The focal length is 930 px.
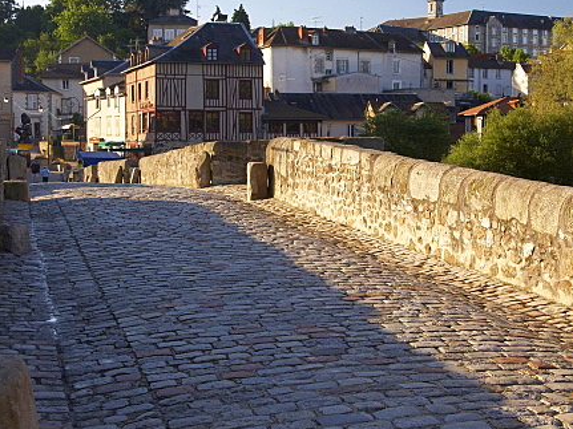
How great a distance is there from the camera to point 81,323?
7432 millimetres

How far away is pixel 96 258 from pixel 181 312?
3259 millimetres

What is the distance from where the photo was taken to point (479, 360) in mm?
6028

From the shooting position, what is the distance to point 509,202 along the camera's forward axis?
28.5ft

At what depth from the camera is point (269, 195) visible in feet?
55.0

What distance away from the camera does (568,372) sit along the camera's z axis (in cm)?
577

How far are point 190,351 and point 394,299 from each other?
236 centimetres

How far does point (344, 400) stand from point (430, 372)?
80cm

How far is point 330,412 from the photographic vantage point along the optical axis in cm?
496

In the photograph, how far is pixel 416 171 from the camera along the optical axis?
35.9ft

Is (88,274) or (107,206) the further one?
(107,206)

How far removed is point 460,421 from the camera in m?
4.75

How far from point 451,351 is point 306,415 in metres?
1.68

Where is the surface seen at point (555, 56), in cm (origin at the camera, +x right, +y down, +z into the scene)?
(1184, -696, 3995)

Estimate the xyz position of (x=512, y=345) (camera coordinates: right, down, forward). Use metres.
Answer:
(1.58, 0.92, 6.46)

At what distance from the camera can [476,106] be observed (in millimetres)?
67109

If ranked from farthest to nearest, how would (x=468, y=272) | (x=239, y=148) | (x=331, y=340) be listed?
(x=239, y=148) > (x=468, y=272) > (x=331, y=340)

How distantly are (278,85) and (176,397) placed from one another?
69809mm

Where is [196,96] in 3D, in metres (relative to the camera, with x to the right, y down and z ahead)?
(-5.46, -7.20, 56.40)

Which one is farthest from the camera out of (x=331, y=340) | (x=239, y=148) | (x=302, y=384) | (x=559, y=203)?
(x=239, y=148)

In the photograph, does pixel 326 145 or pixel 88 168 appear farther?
pixel 88 168

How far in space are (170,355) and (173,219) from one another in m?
7.45

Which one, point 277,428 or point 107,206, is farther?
point 107,206
